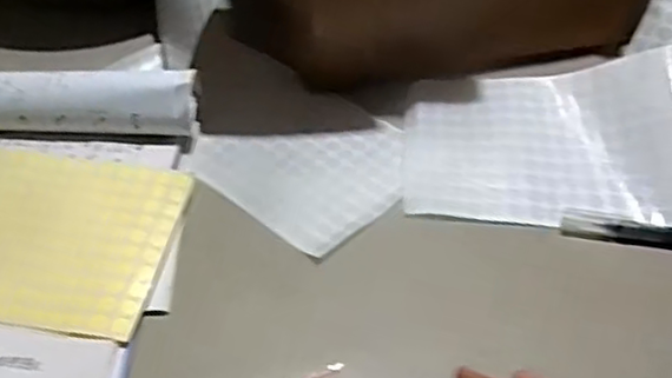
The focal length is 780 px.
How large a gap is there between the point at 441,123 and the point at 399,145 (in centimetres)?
3.2

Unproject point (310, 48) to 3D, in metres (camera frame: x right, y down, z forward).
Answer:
(-0.018, -0.095, 0.531)

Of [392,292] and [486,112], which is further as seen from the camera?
[486,112]

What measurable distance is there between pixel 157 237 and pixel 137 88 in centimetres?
10.2

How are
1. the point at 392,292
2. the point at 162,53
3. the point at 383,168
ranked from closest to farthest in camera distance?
1. the point at 392,292
2. the point at 383,168
3. the point at 162,53

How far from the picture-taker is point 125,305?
0.389 m

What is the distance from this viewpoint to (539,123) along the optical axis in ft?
1.652

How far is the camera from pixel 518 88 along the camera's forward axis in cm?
52.5

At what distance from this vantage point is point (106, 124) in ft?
1.552

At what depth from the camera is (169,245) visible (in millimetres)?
427

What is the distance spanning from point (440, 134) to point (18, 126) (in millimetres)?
269

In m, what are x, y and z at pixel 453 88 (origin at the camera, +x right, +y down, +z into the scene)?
(0.078, -0.068, 0.536)

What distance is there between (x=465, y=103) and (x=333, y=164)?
0.100 meters

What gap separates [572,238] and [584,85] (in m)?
0.117

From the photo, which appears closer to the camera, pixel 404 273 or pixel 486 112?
pixel 404 273

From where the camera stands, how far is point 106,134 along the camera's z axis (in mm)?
476

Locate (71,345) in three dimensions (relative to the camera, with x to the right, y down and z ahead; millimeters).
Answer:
(-131, 78, 373)

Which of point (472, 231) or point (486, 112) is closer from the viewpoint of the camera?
point (472, 231)

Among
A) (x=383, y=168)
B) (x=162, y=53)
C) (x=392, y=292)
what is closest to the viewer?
(x=392, y=292)

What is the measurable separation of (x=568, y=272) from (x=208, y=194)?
0.686 ft

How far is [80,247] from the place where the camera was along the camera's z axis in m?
0.411

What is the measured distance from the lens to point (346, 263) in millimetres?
436

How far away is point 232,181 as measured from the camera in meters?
0.472
